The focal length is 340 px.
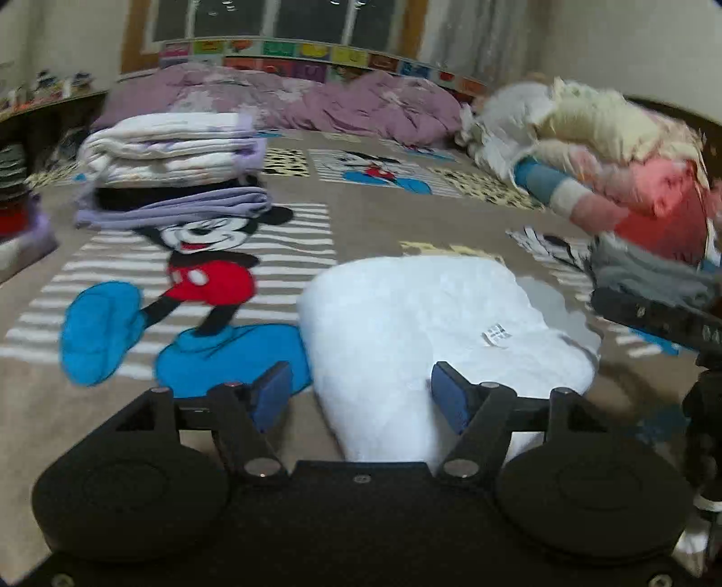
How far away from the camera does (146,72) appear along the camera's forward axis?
1.110 m

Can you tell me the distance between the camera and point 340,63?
133.1 cm

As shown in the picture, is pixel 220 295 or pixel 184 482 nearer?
pixel 184 482

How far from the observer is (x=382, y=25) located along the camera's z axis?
51.64 inches

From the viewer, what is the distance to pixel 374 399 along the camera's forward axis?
0.490ft

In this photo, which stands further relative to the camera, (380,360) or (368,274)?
(368,274)

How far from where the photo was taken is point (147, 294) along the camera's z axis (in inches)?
9.36

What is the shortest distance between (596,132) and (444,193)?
44.5cm

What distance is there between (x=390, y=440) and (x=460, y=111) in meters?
1.496

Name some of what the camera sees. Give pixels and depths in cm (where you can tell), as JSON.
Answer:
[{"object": "purple duvet", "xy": [316, 99], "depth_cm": 117.5}, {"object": "black bar", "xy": [654, 315]}, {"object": "cartoon-print bedspread", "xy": [83, 410]}, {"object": "grey garment", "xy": [649, 270], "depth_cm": 36.9}, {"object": "white folded garment", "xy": [428, 324], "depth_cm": 19.2}]

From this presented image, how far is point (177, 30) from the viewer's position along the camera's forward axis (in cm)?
104.6

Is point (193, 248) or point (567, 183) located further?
point (567, 183)

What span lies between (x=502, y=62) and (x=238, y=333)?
1905 mm

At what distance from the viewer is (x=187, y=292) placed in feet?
0.822

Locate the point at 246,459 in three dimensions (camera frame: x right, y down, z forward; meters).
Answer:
(-0.024, 0.035, 0.061)

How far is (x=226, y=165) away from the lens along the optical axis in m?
0.368

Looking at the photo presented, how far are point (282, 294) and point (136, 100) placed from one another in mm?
1418

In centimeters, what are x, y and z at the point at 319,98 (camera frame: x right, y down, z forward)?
(-17.3, -77.5, 118.7)
